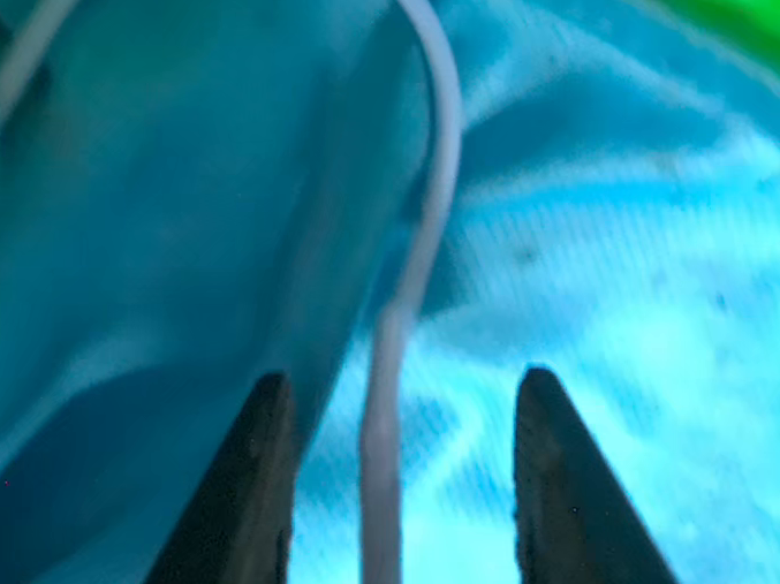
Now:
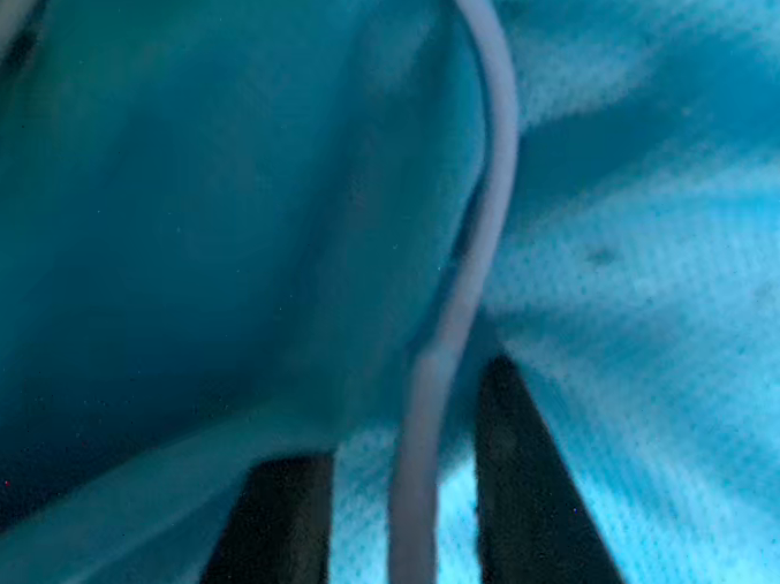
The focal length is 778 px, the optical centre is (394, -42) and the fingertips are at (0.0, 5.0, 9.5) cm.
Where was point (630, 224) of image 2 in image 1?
[546, 212]
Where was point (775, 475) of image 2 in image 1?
[675, 425]
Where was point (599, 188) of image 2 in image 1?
[517, 168]
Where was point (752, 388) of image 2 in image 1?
[653, 355]
